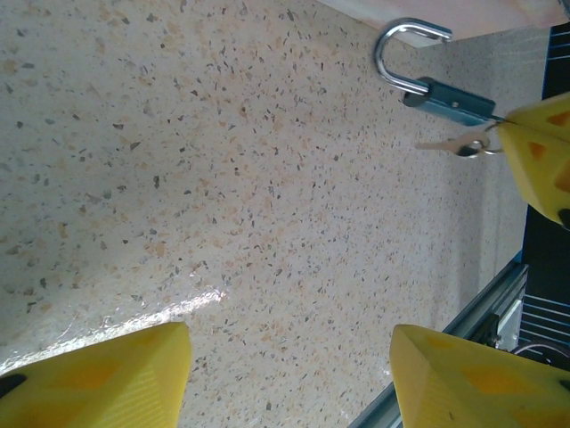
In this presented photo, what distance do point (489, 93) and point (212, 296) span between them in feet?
1.21

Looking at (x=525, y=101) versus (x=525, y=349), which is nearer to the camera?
(x=525, y=349)

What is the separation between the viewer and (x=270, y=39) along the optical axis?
0.15 m

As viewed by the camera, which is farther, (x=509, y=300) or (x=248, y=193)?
(x=509, y=300)

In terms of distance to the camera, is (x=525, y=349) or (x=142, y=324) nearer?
(x=142, y=324)

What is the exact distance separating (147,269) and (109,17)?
8.2cm

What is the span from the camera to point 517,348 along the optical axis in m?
0.43

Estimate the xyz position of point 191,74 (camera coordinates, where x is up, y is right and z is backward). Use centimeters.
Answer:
(5.1, -3.4, -12.6)

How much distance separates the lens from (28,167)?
0.313 ft

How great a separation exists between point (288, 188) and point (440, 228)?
0.21 meters

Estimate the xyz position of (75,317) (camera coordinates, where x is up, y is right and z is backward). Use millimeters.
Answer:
(-33, -67, -109)

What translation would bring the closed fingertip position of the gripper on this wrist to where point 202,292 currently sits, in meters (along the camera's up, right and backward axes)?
(0.002, -0.035, -0.049)

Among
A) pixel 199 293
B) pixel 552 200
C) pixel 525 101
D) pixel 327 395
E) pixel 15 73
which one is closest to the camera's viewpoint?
pixel 15 73

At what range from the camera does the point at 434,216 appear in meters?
0.30

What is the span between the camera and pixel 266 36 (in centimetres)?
14.8

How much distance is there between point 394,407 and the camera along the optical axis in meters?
0.30

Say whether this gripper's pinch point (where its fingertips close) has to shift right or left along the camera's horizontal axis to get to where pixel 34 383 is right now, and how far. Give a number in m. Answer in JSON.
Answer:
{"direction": "left", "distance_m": 0.046}

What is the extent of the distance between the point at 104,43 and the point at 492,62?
390mm

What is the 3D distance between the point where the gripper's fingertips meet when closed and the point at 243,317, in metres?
0.07

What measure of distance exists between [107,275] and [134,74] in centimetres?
6.7

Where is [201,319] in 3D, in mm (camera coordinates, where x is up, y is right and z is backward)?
(-44, -35, -144)

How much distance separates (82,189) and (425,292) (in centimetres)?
29.3

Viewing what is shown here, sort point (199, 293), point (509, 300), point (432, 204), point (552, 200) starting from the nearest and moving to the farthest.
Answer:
point (552, 200)
point (199, 293)
point (432, 204)
point (509, 300)

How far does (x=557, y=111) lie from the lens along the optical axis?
0.11m

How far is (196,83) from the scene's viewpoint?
0.13 meters

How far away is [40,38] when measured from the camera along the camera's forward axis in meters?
0.09

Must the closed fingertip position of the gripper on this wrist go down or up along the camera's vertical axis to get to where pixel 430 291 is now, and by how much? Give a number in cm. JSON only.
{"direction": "down", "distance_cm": 3.8}
